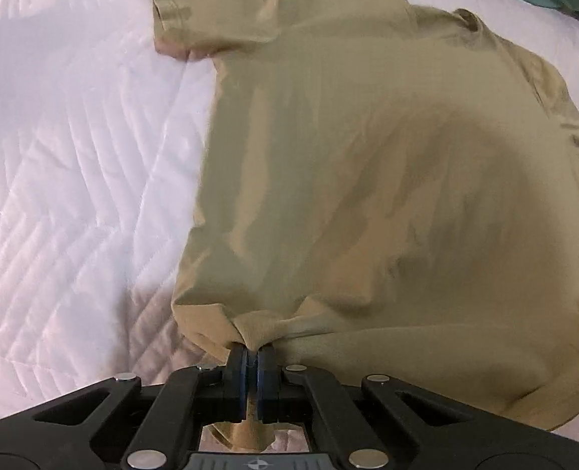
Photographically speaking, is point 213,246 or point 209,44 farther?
point 209,44

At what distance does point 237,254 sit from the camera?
28.5 centimetres

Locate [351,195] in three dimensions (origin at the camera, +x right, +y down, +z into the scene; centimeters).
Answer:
(5.5, -3.5, 33.3)

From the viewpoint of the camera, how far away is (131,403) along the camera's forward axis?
7.7 centimetres

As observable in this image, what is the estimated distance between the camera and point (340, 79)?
37.1 centimetres

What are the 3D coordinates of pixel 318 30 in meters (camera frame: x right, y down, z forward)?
(0.037, -0.240, 0.398)

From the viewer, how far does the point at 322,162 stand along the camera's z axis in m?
0.334

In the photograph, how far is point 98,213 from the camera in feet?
0.960

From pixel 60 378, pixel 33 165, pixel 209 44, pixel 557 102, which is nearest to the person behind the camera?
pixel 60 378

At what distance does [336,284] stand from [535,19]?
748 mm

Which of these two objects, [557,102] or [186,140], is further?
[557,102]

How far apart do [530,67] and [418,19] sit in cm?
20.9

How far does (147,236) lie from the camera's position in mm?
294

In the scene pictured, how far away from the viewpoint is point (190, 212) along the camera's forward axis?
306 mm

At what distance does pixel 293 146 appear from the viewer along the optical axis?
335 millimetres

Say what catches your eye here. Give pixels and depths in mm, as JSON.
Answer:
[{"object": "tan T-shirt", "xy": [390, 175], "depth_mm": 342}]

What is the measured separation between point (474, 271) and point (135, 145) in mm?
333

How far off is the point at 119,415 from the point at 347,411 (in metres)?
0.051
